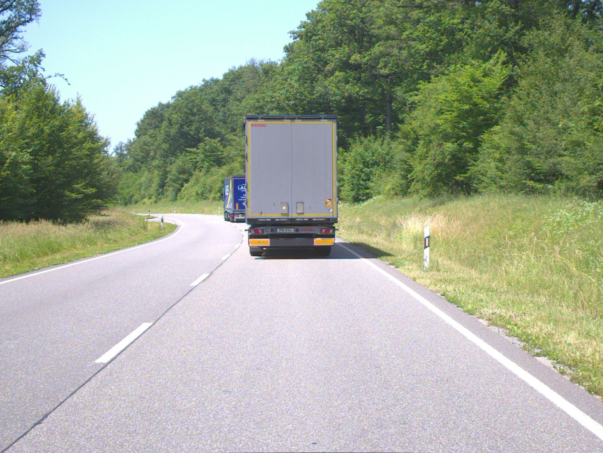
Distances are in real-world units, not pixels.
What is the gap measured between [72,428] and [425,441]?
240 centimetres

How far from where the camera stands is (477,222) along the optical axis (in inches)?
1799

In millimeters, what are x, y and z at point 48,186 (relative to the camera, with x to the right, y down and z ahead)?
(-13759, -2139, 70318)

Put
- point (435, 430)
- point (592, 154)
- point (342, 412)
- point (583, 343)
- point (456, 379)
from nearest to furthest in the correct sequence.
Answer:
point (435, 430)
point (342, 412)
point (456, 379)
point (583, 343)
point (592, 154)

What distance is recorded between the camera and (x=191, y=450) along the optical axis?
26.1 ft

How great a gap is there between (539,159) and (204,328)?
111 ft

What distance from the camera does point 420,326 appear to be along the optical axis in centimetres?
1627

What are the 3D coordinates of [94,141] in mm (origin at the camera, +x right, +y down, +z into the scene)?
(-11840, -4801, 73827)

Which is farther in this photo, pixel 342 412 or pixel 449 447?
pixel 342 412

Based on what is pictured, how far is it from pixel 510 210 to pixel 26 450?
130 ft

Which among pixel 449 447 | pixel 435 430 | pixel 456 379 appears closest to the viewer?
pixel 449 447

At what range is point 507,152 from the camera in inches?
2168

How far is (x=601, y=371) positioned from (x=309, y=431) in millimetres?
4062

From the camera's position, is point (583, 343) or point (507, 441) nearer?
point (507, 441)

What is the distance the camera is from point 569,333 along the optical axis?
1489cm

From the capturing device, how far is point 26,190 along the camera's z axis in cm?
5931

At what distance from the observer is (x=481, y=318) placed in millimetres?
17345

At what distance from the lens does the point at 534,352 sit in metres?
13.5

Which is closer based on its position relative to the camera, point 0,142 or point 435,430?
point 435,430

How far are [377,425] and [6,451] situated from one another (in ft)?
8.25

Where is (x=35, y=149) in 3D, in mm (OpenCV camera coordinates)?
(-14323, -4117, 69660)

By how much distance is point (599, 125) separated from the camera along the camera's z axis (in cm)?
4220

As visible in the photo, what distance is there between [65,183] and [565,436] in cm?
6847
